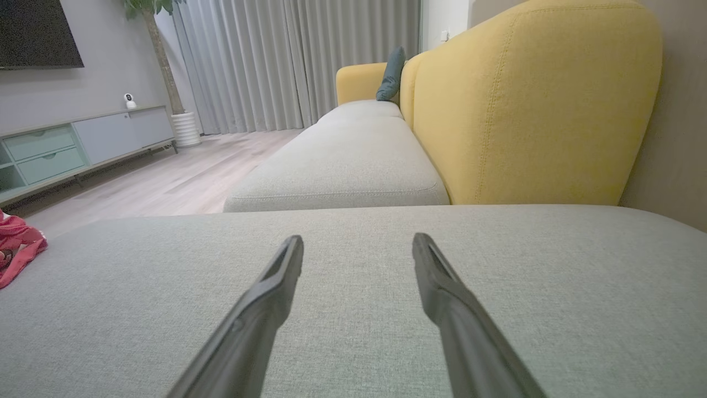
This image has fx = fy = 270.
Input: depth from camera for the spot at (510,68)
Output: Maybe 44.5 centimeters.
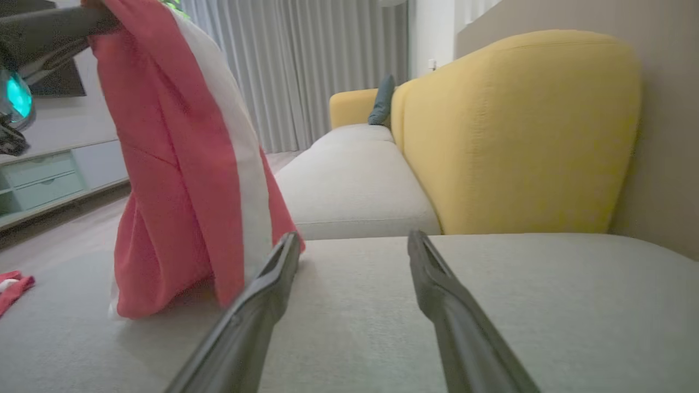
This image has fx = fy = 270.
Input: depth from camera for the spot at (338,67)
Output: Maybe 339.9 centimeters.
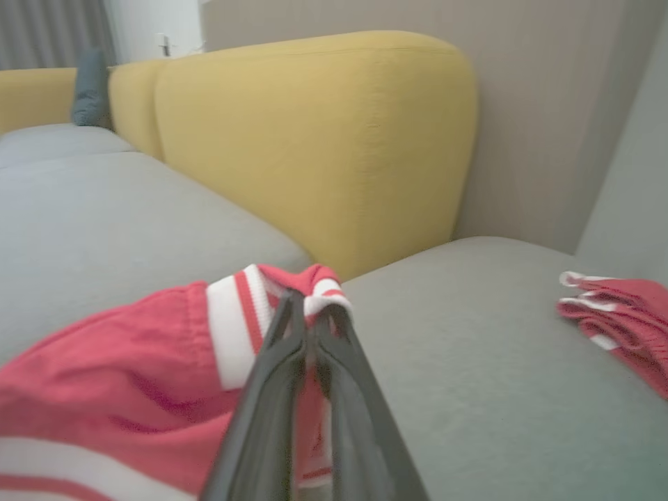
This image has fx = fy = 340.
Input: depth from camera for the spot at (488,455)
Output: Maybe 22.9 centimeters.
